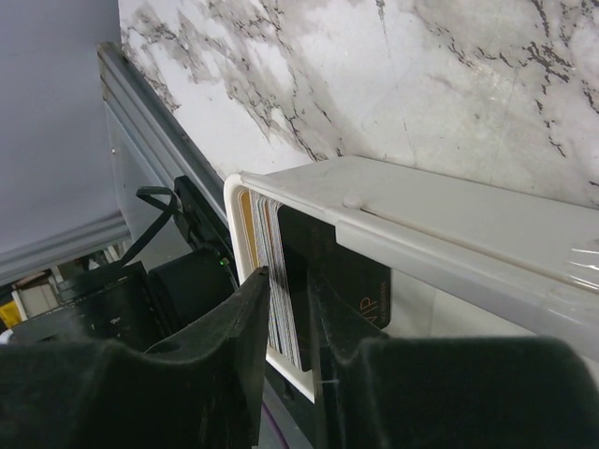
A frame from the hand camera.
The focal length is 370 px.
### So how far is the surface at (139, 241) from the surface at (409, 36)? Answer in inches. No need to be exact. Write numbers in words.
Nine inches

### Can you measure the surface at (98, 296) to the surface at (65, 241)? Answer in inches. No need to be exact. Write numbers in words.
Sixteen inches

### Estimate how far the surface at (401, 245) lies from the surface at (264, 73) in the physical scene. Answer in inches. No need to be exact. Write numbers in words.
Six inches

### farther from camera: the surface at (98, 296) than the surface at (343, 331)?
Yes

### Can you tell how far the surface at (264, 73) is from the camera? Answer in inches. No need to be exact. Write numbers in words.
Eight inches

